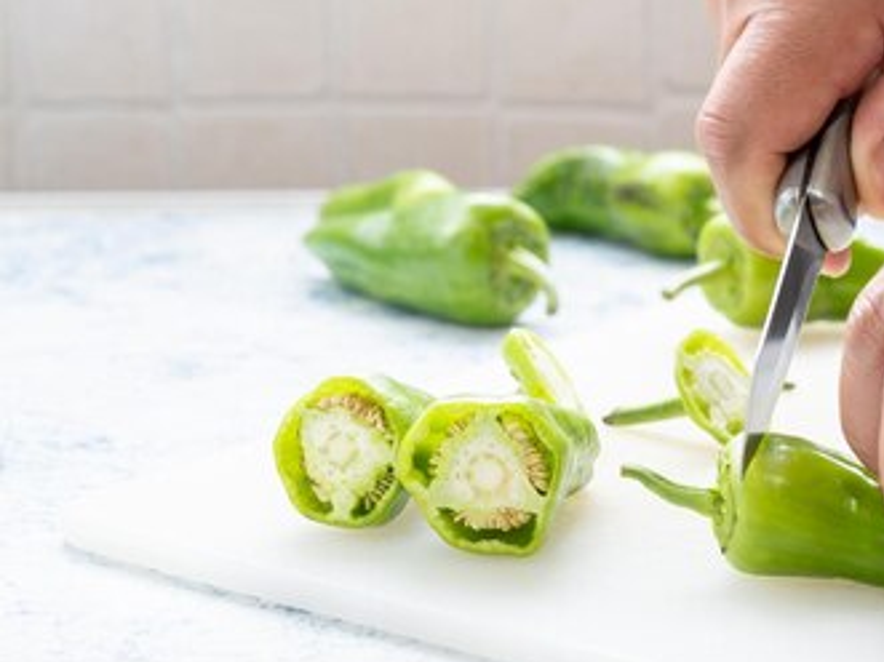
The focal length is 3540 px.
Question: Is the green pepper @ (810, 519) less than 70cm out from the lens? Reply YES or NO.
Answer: NO

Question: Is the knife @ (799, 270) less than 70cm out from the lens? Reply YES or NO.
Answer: NO

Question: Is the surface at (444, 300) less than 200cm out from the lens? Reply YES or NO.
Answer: YES

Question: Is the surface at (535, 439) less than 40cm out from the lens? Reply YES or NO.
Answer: NO

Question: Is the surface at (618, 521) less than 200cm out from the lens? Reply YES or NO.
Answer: YES

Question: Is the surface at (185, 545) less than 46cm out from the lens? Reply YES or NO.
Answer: NO

